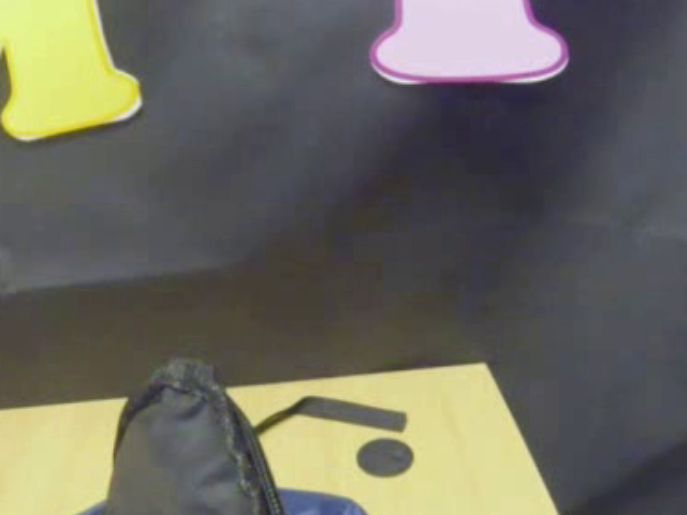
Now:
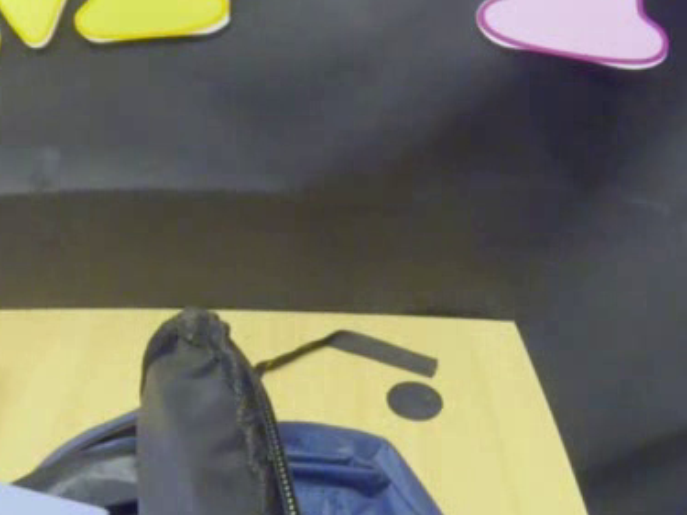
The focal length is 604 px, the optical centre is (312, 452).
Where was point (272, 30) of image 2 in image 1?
[182, 105]
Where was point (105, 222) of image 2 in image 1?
[65, 315]
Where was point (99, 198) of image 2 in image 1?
[55, 292]
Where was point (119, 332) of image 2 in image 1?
[95, 423]
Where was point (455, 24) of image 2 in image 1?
[352, 69]
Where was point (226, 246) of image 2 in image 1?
[182, 326]
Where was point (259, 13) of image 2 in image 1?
[167, 91]
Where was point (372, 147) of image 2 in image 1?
[301, 209]
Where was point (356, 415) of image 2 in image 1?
[325, 478]
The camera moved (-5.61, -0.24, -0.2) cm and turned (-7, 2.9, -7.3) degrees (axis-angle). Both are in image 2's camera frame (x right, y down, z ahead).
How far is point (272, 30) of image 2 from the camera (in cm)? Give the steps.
In image 1: (182, 105)
Lens distortion: too large to triangulate
Estimated depth: about 40.9 cm
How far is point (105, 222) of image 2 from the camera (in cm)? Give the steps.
In image 1: (65, 315)
Lens distortion: too large to triangulate
Estimated depth: about 59.3 cm
